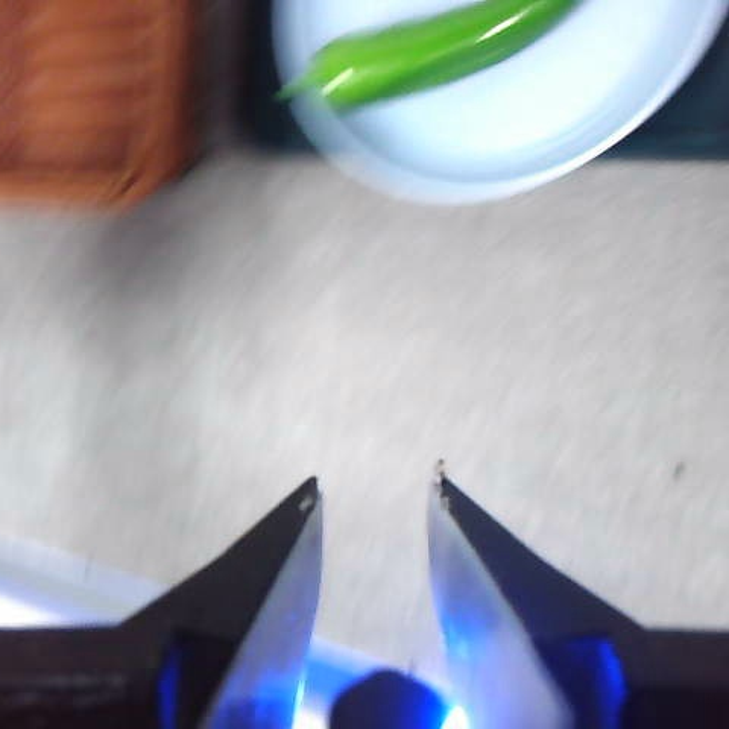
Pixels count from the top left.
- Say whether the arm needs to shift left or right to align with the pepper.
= right
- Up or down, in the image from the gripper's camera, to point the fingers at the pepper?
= up
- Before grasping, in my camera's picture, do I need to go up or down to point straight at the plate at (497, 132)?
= up
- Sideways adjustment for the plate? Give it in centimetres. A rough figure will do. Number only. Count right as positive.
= 6
